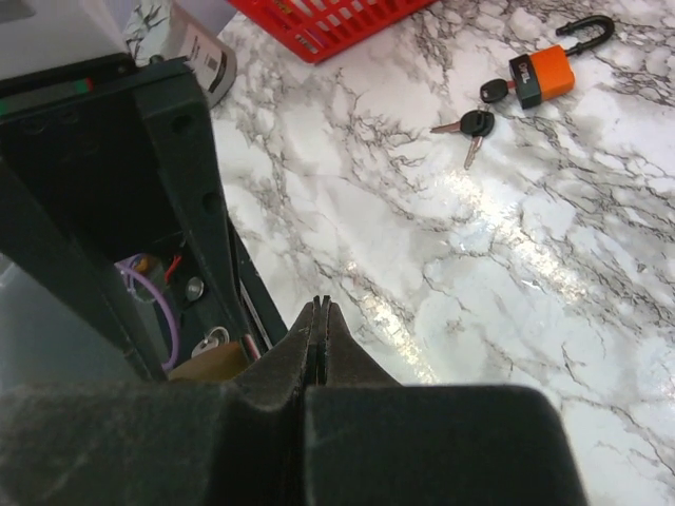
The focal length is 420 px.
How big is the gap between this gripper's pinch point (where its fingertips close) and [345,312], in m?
0.258

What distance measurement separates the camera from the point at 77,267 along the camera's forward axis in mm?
144

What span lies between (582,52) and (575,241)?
0.163 metres

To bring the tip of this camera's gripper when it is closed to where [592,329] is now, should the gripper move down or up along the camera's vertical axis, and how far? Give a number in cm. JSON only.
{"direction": "down", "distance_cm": 3.5}

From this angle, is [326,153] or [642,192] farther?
[326,153]

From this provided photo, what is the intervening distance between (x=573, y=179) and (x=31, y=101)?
0.348 meters

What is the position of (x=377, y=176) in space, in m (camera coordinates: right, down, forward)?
(0.038, -0.080, 0.424)

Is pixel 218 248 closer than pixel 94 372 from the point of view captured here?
Yes

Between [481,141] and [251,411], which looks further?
[481,141]

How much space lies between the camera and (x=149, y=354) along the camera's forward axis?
0.171 metres

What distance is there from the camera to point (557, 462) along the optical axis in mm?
30

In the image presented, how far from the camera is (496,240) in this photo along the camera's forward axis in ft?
1.144

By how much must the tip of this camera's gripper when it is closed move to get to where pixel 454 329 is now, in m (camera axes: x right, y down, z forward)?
(0.102, 0.043, 0.200)

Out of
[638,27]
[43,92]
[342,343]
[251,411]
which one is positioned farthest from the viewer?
[638,27]

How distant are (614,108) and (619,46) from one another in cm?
5.5

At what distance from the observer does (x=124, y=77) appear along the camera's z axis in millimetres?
129

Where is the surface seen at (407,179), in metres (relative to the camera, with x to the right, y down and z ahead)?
(0.066, -0.074, 0.405)

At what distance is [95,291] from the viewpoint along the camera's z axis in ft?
0.488

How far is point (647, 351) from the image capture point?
0.920ft

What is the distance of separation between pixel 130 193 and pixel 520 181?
0.995 ft

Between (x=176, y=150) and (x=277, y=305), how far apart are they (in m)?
0.321

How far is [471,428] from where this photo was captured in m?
0.031

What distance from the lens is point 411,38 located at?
17.43 inches

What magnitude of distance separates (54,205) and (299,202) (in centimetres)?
33.7

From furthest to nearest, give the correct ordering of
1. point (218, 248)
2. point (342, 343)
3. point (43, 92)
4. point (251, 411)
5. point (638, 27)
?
point (638, 27) → point (218, 248) → point (43, 92) → point (342, 343) → point (251, 411)

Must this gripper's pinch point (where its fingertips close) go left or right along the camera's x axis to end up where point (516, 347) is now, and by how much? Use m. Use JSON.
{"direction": "right", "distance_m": 0.144}

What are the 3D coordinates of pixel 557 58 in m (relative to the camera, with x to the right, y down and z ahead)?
(0.180, -0.163, 0.339)
